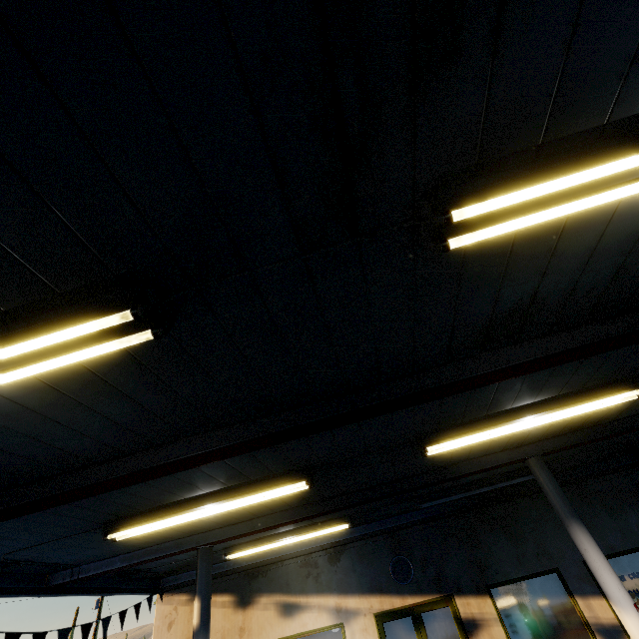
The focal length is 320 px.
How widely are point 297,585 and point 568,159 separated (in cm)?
1039

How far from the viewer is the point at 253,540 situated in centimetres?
737

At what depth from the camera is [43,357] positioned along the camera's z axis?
1887 mm

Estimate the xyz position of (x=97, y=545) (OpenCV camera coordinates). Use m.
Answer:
(-3.72, 3.79, 5.35)

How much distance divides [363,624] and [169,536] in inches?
209

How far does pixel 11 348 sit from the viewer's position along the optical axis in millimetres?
1690

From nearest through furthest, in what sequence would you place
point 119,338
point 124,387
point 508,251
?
point 119,338 → point 508,251 → point 124,387

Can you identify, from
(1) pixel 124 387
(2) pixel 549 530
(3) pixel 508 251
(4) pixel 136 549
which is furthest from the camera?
(2) pixel 549 530

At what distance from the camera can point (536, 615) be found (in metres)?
7.09

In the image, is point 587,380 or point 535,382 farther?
point 587,380

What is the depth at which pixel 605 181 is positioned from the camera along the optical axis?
171 centimetres

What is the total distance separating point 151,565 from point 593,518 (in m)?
10.6

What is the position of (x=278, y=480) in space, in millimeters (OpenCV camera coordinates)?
(-571, 2224, 4406)

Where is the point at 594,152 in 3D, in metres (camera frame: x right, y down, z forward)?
(1.37, -0.83, 1.59)

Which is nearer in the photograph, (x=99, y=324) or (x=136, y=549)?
(x=99, y=324)

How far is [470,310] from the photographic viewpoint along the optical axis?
252cm

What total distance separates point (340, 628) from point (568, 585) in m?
5.32

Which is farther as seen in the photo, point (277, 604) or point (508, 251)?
point (277, 604)

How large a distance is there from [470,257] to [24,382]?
3.13 metres

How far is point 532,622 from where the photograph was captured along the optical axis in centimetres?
704

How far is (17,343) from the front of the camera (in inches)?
69.9

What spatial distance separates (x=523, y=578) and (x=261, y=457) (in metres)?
7.83

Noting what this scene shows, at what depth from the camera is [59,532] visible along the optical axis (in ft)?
14.9
